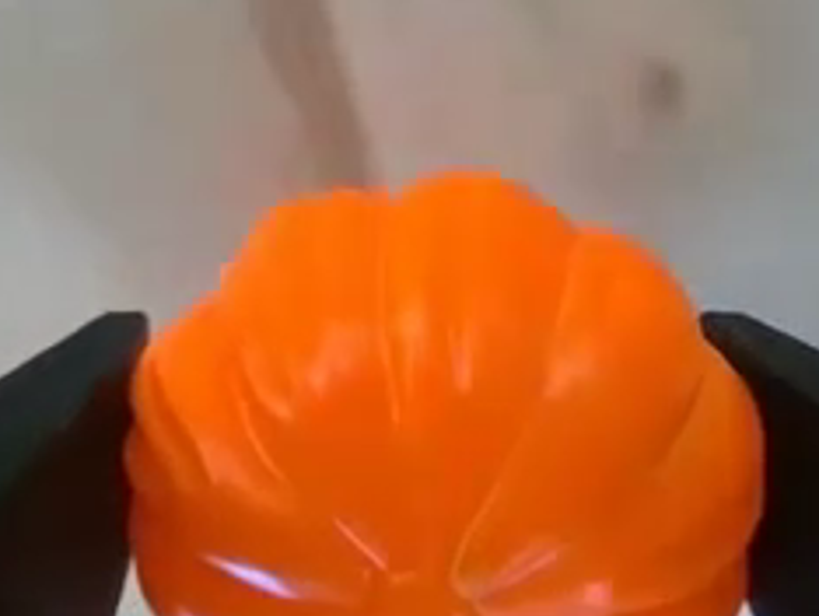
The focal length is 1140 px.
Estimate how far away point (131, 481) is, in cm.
8.9
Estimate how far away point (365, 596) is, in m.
0.082
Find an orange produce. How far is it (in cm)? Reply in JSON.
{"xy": [446, 439], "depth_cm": 8.2}
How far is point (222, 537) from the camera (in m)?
0.084
